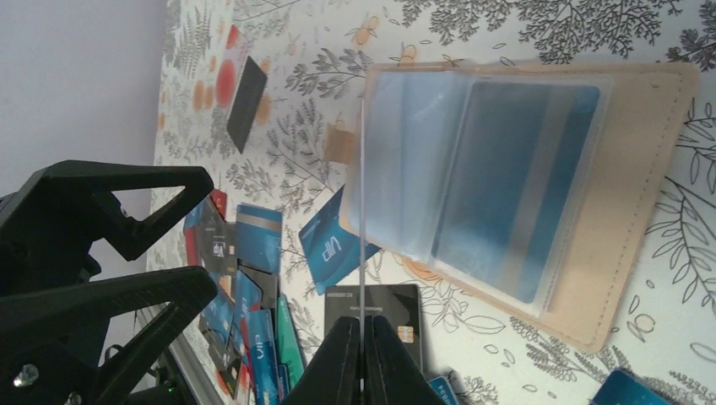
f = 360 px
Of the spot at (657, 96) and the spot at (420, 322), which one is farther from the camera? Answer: The spot at (420, 322)
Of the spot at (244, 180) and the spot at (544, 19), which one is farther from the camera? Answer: The spot at (244, 180)
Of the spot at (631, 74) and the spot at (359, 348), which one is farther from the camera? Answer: The spot at (631, 74)
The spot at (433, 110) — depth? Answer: 180 millimeters
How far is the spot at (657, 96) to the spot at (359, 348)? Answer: 125 millimeters
